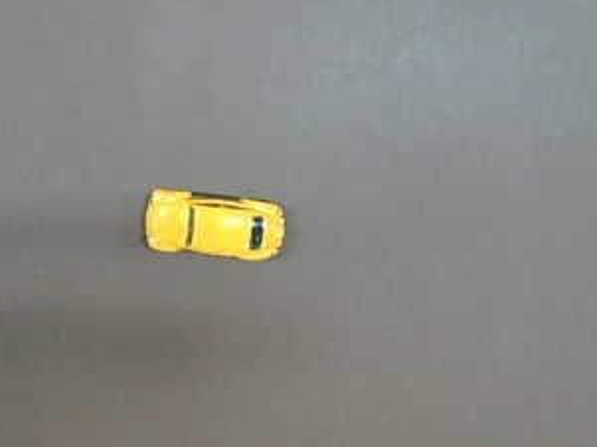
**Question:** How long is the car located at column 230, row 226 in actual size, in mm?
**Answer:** 104 millimetres.

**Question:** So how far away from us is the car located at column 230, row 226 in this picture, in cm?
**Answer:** 55.9 centimetres.

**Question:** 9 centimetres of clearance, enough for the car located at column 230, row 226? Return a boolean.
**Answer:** True

